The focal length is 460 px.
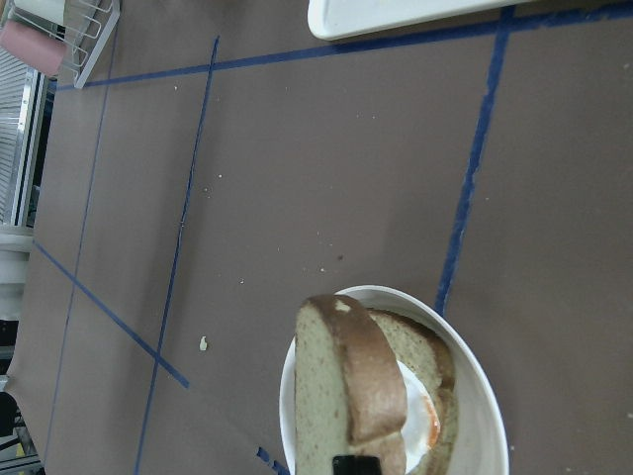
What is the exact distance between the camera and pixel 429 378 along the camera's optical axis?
0.976 ft

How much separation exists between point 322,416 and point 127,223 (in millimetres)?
664

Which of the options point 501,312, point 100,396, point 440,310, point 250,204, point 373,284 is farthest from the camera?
point 100,396

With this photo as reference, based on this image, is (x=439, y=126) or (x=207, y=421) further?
(x=207, y=421)

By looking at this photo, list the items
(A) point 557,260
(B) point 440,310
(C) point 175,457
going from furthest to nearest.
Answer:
(C) point 175,457
(B) point 440,310
(A) point 557,260

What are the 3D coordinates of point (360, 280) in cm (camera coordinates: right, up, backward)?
(3.6, -3.7, -38.5)

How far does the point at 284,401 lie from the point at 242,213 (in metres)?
0.217

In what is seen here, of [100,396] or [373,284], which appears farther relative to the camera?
[100,396]

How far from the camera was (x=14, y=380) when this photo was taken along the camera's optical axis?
1217 millimetres

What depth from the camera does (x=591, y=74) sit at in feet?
0.888

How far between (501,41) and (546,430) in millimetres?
253

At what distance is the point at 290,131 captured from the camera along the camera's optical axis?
47.1 cm

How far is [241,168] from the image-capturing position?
0.528 meters

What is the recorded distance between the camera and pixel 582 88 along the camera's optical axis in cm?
27.4

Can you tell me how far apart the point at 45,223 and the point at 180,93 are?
2.262 ft

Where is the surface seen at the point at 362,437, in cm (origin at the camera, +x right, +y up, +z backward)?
(1.6, -7.0, -15.9)

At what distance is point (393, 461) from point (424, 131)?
0.838 feet

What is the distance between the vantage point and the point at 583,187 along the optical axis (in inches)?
10.59

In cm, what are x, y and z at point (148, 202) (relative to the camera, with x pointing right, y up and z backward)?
(-26.0, 5.2, -70.5)

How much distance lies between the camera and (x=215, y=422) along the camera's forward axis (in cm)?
52.0

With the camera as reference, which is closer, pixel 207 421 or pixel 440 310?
pixel 440 310

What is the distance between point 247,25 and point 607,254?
1.521 feet

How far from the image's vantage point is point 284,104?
48.2cm
